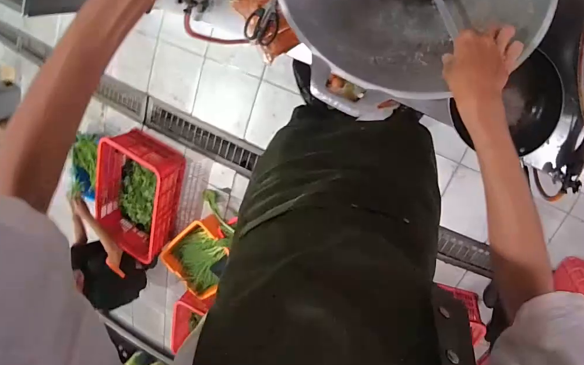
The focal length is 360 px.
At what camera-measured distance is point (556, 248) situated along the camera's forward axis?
1.43 meters

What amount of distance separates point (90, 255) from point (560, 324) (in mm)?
1983

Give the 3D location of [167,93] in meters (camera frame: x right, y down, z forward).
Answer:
(-0.644, -0.432, 1.712)

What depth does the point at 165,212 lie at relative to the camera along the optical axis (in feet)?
5.99

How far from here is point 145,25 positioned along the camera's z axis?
1.54m

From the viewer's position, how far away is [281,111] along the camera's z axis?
5.024 ft

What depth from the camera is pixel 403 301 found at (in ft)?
0.93

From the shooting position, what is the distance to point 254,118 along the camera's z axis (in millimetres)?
1602

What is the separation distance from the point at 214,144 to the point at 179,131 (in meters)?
0.21

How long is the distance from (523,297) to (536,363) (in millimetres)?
127

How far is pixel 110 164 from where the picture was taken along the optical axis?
179.4cm

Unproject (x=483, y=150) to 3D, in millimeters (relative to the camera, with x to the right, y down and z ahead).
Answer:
(219, -34, 370)

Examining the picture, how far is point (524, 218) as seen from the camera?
34.8 centimetres

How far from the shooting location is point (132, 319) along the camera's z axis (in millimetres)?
2486

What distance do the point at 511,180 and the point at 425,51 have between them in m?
0.29

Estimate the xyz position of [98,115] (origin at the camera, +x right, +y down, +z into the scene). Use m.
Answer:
(-1.190, -0.368, 1.930)

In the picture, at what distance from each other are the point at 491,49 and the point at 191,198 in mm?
1766

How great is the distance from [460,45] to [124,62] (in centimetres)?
174.4
